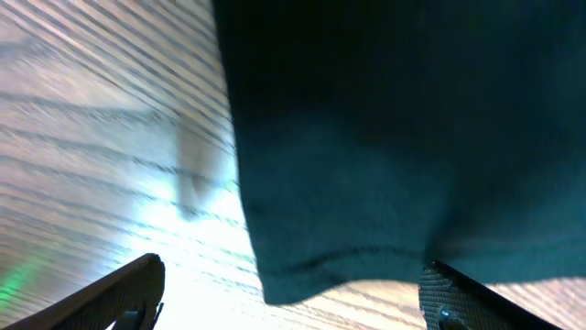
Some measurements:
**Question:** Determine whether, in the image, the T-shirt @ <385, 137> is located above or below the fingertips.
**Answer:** above

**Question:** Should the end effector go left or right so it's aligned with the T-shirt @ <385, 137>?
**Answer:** right

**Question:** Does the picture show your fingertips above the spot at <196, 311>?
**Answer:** yes

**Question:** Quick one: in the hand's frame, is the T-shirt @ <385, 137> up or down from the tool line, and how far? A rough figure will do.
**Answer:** 4 cm up

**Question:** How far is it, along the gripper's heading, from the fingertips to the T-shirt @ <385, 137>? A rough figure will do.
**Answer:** 1 cm

